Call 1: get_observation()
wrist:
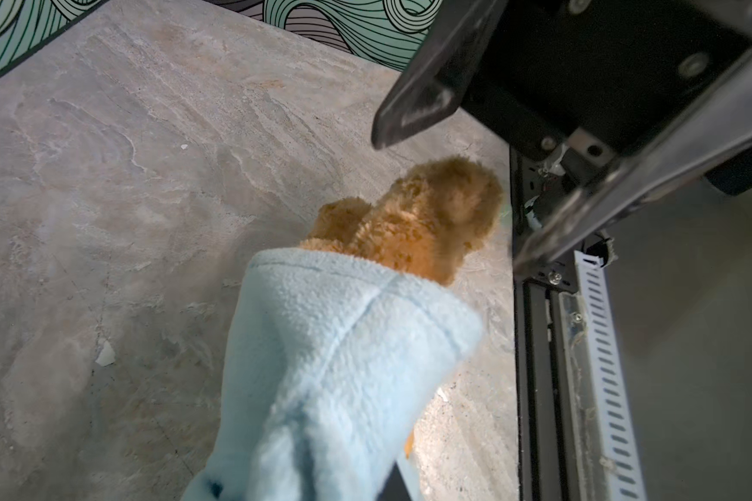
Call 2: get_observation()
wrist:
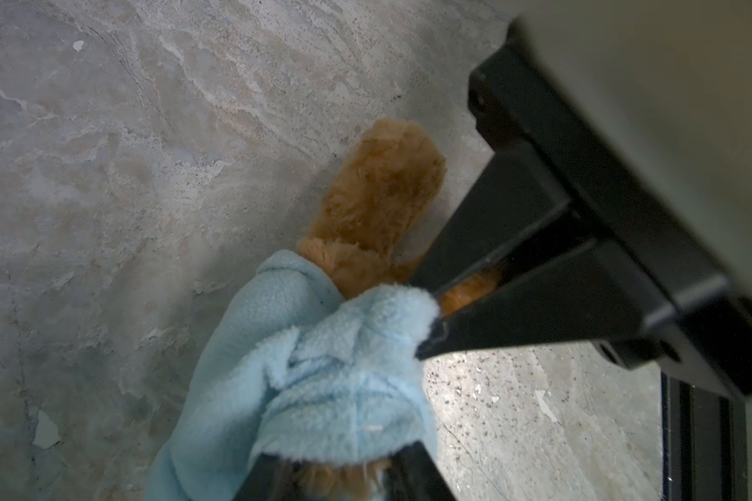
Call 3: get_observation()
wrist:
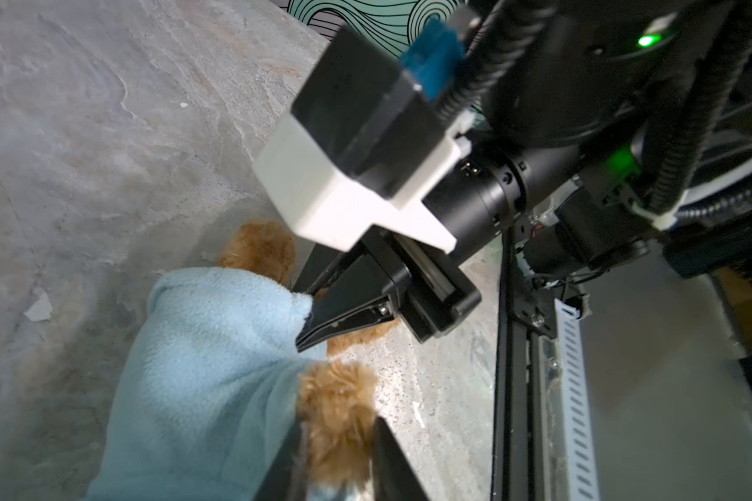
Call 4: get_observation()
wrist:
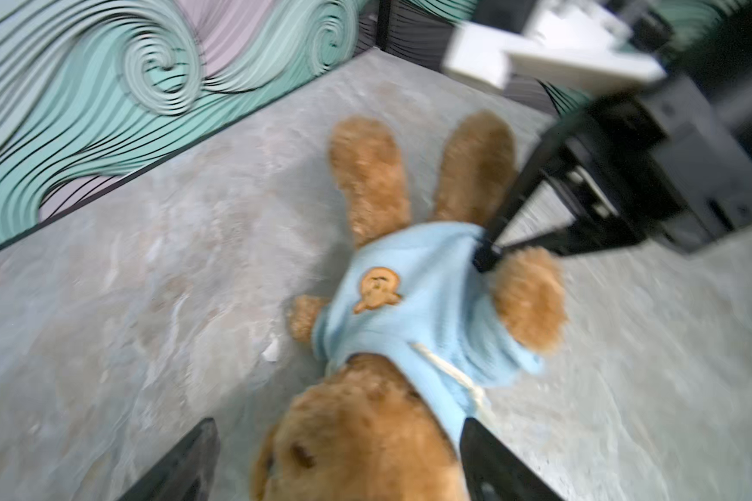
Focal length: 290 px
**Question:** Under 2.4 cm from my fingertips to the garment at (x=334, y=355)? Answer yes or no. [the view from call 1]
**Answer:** no

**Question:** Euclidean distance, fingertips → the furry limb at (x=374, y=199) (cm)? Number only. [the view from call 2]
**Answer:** 10.2

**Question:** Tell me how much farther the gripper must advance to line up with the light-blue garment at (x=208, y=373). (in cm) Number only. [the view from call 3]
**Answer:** 3.0

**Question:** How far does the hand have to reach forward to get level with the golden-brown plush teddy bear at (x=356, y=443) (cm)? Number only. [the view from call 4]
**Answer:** 2.4

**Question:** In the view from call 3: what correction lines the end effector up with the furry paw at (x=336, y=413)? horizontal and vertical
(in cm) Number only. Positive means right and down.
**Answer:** [0.0, -1.3]

